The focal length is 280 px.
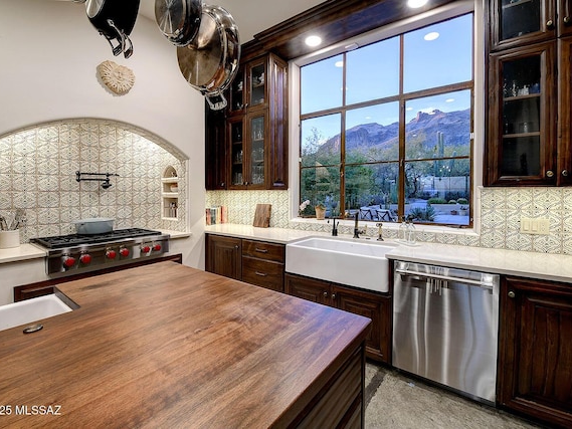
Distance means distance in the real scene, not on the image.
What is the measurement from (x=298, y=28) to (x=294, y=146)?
4.07 feet

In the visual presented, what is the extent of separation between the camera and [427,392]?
78.6 inches

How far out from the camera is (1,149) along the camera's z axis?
2.70 metres

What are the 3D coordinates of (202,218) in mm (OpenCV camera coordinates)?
(-1060, 51, 3657)

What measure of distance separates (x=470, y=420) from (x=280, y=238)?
1.96 meters

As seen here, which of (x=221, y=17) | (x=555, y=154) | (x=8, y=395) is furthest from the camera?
(x=555, y=154)

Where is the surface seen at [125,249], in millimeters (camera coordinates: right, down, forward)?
(-1553, 341, 2804)

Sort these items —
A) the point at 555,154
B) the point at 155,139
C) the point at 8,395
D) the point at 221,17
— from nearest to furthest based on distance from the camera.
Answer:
the point at 8,395, the point at 221,17, the point at 555,154, the point at 155,139

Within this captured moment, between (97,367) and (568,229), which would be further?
(568,229)

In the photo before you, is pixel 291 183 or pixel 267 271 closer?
pixel 267 271

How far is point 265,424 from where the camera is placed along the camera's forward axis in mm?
595

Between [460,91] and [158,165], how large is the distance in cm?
354

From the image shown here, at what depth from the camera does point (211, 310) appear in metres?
1.19

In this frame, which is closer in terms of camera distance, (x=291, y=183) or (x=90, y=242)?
(x=90, y=242)

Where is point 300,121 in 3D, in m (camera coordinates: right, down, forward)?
(0.18, -1.19, 3.61)

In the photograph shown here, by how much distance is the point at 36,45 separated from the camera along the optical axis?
7.92ft

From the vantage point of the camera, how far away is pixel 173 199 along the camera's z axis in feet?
12.7

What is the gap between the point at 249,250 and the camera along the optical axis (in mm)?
3072

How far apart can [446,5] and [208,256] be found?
3567mm

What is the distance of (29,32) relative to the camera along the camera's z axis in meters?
2.38

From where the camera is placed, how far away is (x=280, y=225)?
3650 millimetres

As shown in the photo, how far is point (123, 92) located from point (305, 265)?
2.47 metres

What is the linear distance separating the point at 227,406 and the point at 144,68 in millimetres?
3401
